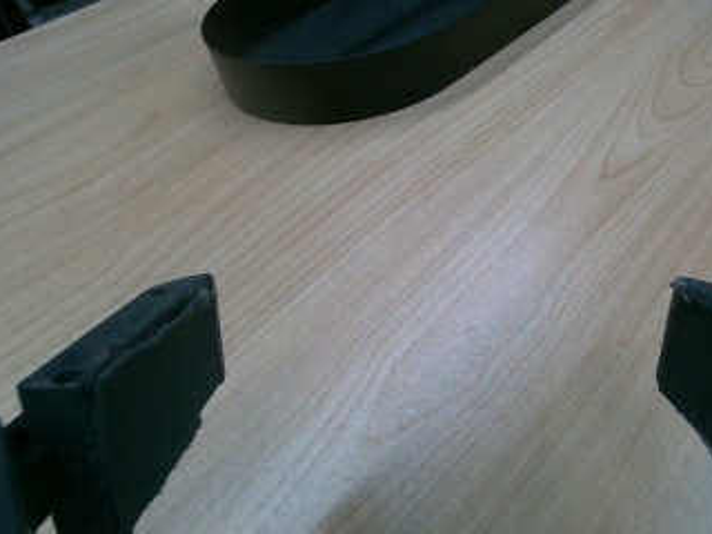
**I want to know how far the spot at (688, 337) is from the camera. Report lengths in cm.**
roughly 8 cm

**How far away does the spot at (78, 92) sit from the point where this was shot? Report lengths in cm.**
roughly 31 cm

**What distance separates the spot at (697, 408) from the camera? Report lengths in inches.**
roughly 3 in

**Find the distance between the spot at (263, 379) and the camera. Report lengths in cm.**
roughly 15 cm

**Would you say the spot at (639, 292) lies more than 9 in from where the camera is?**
nope

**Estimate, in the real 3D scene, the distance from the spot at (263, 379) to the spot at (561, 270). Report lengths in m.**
roughly 0.10 m

